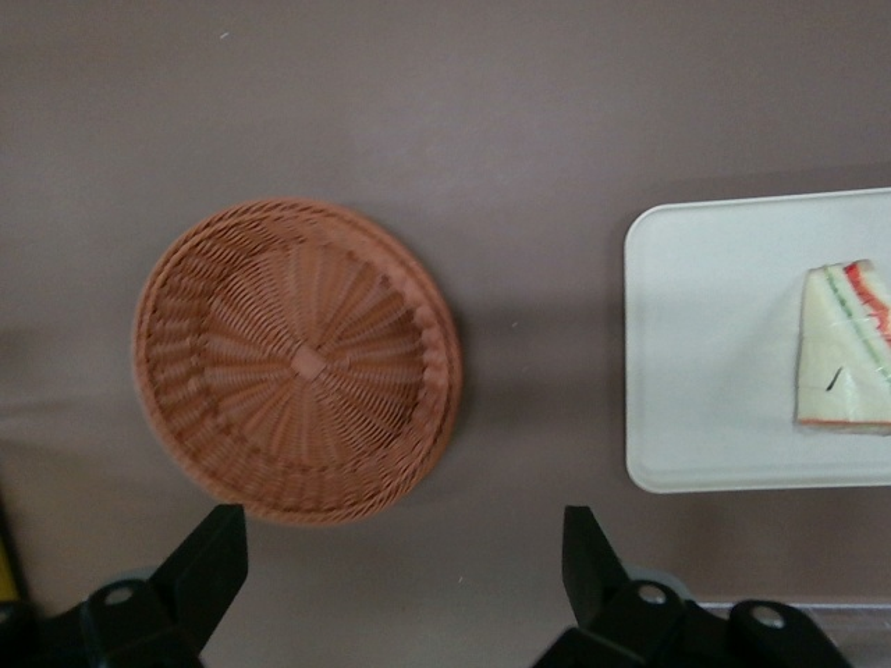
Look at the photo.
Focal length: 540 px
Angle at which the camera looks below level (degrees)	77 deg
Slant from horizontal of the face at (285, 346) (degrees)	3 deg
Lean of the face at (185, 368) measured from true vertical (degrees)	42 deg
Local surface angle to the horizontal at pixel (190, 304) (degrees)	52 deg
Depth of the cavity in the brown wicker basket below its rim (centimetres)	4.3 centimeters
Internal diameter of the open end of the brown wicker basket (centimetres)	27.4 centimeters
